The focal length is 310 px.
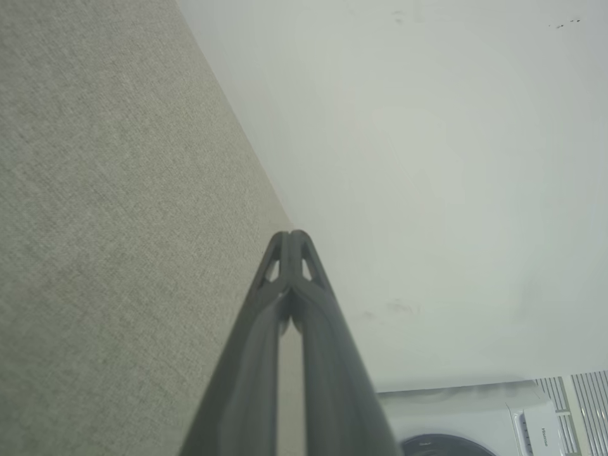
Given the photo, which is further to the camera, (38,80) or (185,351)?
(185,351)

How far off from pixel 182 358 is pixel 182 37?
0.280m

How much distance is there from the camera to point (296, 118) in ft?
2.001

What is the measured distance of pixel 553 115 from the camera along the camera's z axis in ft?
1.821

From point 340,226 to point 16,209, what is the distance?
0.673 meters

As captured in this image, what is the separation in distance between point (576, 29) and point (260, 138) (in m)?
0.575

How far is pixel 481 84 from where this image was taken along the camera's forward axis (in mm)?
539

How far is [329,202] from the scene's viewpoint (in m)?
0.726

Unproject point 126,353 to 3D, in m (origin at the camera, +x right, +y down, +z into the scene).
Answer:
(-0.095, 0.068, 0.168)

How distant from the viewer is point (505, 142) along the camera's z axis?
59.7 cm

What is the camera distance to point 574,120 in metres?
0.555

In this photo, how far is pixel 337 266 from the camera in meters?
0.856

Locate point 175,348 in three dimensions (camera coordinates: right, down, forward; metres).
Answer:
(-0.080, 0.076, 0.197)

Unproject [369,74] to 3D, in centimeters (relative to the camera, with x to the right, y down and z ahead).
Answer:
(12.0, -27.8, 54.8)

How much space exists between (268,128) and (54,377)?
1.843 feet

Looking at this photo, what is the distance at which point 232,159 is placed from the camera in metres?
0.313

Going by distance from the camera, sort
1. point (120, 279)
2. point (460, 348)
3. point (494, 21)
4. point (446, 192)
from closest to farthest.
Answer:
point (120, 279)
point (494, 21)
point (446, 192)
point (460, 348)

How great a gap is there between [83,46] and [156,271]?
5.59 inches

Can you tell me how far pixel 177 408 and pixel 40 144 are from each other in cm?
16.6

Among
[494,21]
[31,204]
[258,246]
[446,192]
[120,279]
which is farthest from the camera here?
[446,192]

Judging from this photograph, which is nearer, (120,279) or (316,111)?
(120,279)

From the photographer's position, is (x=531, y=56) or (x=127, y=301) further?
(x=531, y=56)

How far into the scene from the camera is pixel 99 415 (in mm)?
150
